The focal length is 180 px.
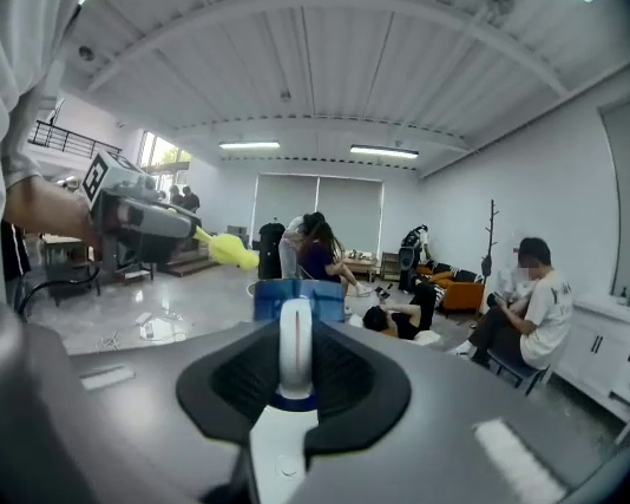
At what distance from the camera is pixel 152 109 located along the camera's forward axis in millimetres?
1706

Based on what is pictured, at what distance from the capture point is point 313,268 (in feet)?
6.331

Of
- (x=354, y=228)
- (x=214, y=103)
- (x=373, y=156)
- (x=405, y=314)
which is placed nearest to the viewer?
(x=405, y=314)

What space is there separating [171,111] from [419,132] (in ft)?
13.787

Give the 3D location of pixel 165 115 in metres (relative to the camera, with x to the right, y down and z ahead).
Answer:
(-2.617, -2.379, 1.965)

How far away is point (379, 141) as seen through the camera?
304.0 cm

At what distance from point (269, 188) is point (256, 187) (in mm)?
388

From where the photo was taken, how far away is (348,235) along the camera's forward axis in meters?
4.795

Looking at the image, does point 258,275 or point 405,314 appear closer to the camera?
point 405,314

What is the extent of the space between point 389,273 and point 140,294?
5.199m

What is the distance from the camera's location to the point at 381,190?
4536 mm

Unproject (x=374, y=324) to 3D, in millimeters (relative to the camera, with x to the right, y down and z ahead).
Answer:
(537, 650, 1540)

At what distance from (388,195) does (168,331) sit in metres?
5.196

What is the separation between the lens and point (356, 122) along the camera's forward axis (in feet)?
7.800

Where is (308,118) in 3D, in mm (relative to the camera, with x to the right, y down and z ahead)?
(-72, -2152, 2422)

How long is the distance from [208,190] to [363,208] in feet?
15.578

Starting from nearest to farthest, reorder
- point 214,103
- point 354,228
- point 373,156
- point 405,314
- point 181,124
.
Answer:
point 405,314 < point 214,103 < point 181,124 < point 373,156 < point 354,228

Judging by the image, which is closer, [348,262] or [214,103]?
[214,103]

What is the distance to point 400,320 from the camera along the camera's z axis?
1.590 metres

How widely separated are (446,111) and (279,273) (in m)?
3.954

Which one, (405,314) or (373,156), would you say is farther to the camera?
(373,156)

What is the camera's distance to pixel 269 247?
11.449ft

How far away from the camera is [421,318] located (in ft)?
6.061
